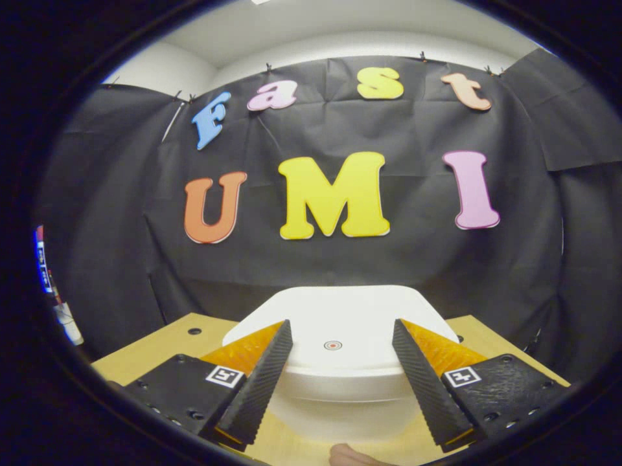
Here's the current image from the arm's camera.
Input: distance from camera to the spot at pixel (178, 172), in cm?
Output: 80.0
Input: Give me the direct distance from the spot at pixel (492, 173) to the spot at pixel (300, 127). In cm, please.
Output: 71.2
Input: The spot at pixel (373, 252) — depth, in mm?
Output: 605
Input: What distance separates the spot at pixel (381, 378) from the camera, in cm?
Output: 10.2
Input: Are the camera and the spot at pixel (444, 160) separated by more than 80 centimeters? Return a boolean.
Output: false
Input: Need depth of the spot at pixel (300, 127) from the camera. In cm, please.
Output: 68.0
